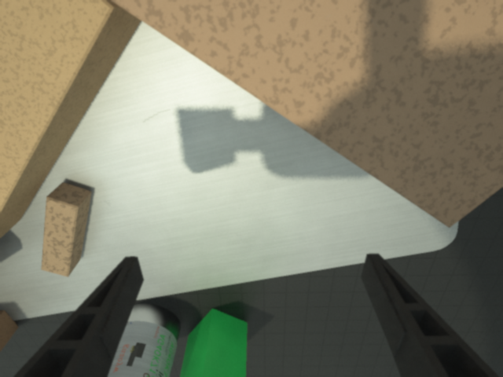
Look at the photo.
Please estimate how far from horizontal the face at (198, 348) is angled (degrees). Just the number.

90

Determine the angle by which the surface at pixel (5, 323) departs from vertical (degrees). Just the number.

0

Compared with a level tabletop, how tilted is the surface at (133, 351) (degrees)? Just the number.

90

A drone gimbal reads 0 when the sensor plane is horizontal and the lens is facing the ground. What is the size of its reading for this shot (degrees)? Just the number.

31

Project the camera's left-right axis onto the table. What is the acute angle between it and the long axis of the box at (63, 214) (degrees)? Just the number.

67

